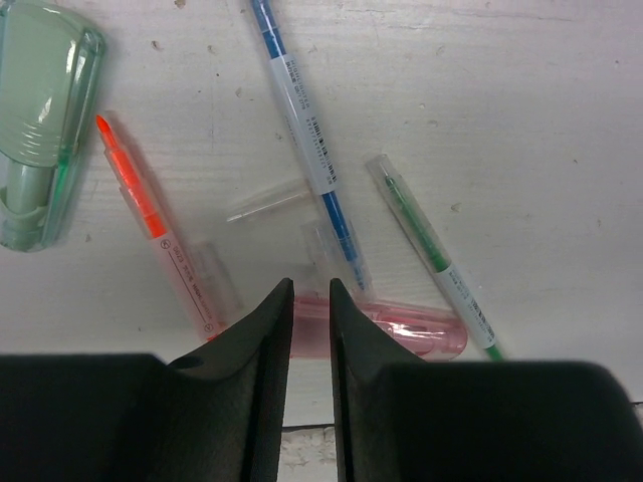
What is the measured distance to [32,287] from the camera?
0.516 ft

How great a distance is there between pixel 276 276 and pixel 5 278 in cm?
10.8

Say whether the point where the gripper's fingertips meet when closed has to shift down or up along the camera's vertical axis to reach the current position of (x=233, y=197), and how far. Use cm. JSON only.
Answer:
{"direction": "up", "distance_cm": 4.2}

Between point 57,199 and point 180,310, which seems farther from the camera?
point 180,310

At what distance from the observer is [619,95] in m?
0.146

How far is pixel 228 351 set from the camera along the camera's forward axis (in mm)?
84

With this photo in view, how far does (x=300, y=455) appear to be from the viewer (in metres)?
0.198

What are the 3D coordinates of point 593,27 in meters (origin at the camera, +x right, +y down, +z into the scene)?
(0.094, -0.076, 0.137)

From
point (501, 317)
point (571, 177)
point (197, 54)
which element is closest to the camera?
point (197, 54)

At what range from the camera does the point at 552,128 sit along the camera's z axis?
0.149 m

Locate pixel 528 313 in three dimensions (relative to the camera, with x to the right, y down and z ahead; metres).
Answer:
(0.094, 0.033, 0.181)

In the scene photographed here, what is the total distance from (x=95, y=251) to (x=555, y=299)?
0.655 ft

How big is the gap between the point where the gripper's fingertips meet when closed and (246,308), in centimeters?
3.4

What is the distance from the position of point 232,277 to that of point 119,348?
2.46 inches

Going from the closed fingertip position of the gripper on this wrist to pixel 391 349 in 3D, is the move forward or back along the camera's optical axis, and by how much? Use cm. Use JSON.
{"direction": "back", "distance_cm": 6.3}

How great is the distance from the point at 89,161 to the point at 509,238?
16.8 centimetres

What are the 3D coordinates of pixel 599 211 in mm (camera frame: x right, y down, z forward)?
(115, -14, 164)

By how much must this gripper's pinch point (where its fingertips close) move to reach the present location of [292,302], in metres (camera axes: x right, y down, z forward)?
(-0.006, -0.001, 0.007)

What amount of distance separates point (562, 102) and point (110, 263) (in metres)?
0.186

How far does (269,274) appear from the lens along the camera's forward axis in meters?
0.163

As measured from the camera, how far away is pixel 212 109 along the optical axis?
13.7cm

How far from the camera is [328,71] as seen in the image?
135 millimetres

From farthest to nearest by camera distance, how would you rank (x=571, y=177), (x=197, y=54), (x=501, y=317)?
1. (x=501, y=317)
2. (x=571, y=177)
3. (x=197, y=54)

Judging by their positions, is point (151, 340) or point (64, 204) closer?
point (64, 204)

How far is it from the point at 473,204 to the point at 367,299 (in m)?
0.060

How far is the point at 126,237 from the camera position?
0.500 feet

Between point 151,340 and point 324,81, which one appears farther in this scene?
point 151,340
